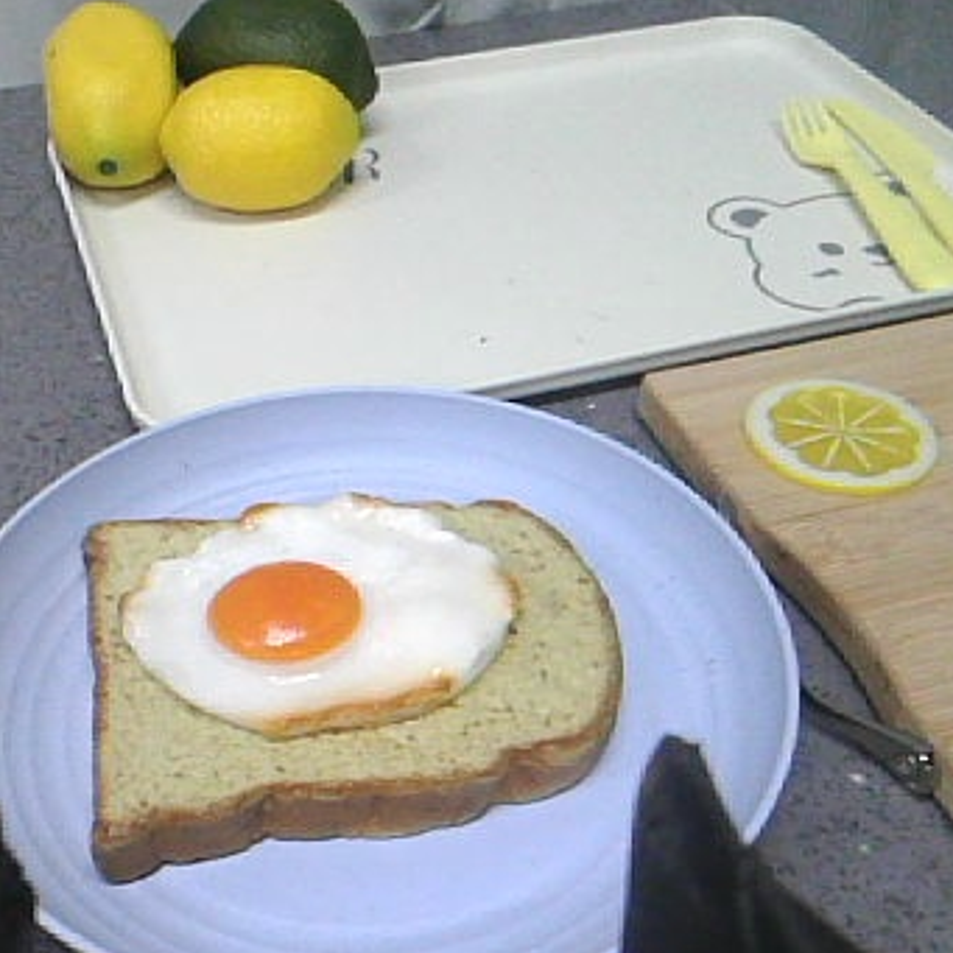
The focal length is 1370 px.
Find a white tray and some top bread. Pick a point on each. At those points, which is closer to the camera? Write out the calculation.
White tray: pixel (579, 211), depth ≈ 58.4 cm
Top bread: pixel (194, 789), depth ≈ 33.4 cm
Depths: 33.4 < 58.4
Closer: top bread
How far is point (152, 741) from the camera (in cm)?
34.5
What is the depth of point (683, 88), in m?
0.67
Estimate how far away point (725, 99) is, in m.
0.66
